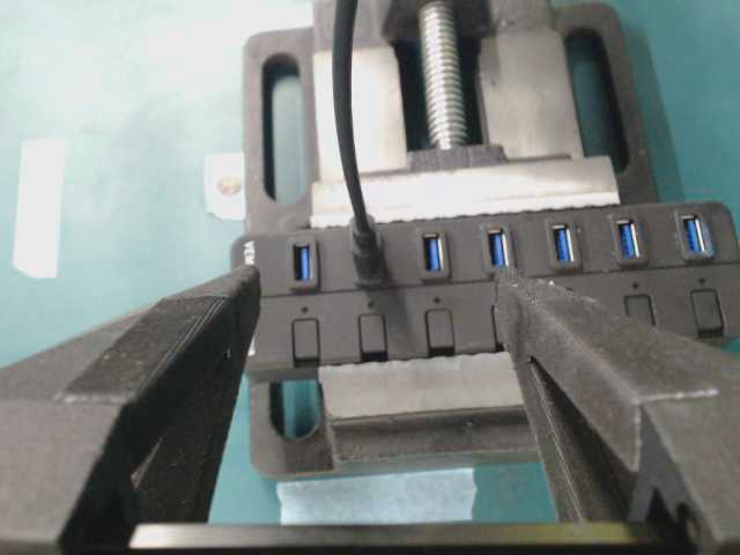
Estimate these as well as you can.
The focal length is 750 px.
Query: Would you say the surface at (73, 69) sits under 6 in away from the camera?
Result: no
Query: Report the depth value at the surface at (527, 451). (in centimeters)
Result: 23.2 cm
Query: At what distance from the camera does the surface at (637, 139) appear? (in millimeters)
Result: 299 mm
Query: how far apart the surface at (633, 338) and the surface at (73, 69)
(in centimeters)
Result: 29.8 cm
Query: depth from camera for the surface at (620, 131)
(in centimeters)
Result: 30.5 cm
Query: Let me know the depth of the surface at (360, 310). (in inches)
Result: 9.2 in
